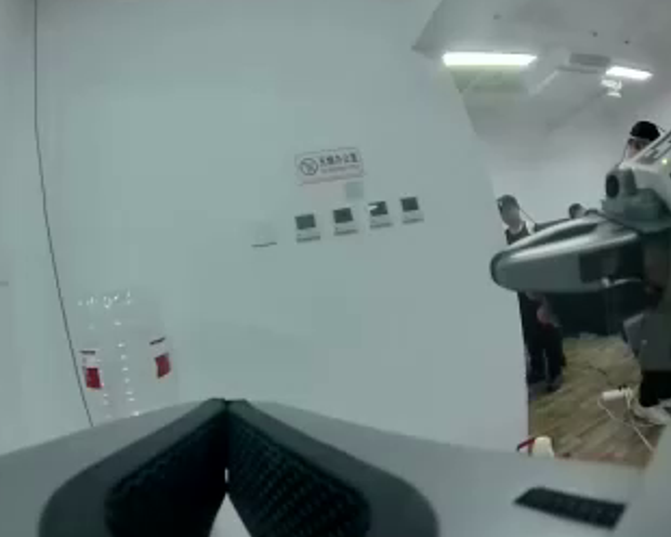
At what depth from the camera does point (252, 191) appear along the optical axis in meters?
1.099

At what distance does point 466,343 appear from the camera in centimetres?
127.9

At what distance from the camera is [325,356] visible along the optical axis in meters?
1.129

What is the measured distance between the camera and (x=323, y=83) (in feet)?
3.973

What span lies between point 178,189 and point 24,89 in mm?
919

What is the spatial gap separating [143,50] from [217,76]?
0.362 metres

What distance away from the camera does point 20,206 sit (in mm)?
837

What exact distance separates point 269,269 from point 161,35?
1.103 meters

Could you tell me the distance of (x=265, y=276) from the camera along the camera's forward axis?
3.577ft

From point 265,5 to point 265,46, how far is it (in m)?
0.252

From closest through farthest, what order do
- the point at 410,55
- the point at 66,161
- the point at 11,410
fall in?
the point at 11,410, the point at 66,161, the point at 410,55

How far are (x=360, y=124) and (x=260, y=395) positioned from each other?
3.449ft

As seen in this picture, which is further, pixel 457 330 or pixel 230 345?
pixel 457 330

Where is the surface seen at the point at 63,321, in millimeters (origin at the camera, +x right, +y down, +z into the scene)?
(-927, 214, 874)

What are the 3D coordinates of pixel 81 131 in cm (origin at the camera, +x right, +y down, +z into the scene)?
(-94.6, -54.5, 92.9)

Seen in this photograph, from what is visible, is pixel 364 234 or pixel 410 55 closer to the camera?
pixel 364 234

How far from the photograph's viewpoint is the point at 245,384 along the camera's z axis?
1048 millimetres

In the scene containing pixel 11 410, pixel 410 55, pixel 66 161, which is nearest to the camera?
pixel 11 410

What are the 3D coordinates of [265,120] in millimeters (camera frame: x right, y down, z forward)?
(-236, -555, 1134)

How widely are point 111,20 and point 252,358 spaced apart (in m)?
1.586

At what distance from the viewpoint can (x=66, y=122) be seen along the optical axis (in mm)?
910

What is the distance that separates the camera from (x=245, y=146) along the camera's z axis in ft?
3.627
